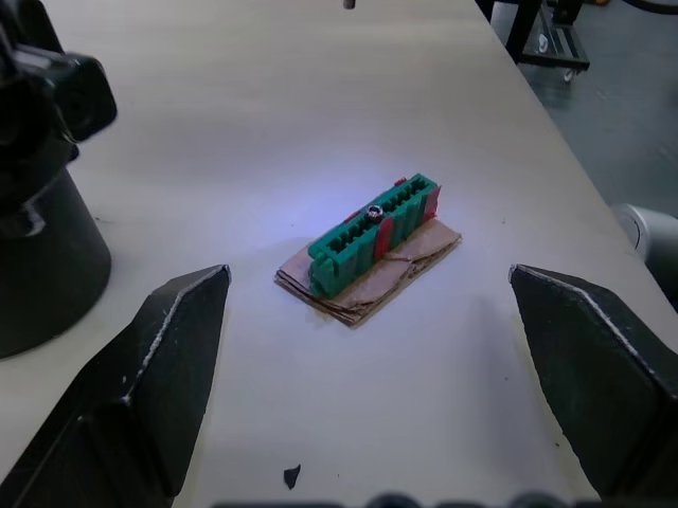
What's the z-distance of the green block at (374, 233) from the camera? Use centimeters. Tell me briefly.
The distance from the camera to the green block at (374, 233) is 11 cm.

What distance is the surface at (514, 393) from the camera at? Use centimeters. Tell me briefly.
Relative to the camera, the surface at (514, 393) sits at a depth of 10 cm.

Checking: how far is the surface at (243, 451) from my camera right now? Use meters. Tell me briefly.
The camera is separated from the surface at (243, 451) by 0.09 m.

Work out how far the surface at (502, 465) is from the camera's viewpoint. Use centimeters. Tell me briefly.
Seen from the camera, the surface at (502, 465) lies at a depth of 9 cm.

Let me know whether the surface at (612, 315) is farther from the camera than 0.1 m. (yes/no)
no

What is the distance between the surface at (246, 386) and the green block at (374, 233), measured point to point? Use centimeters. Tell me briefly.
Straight-line distance, the surface at (246, 386) to the green block at (374, 233): 5 cm.

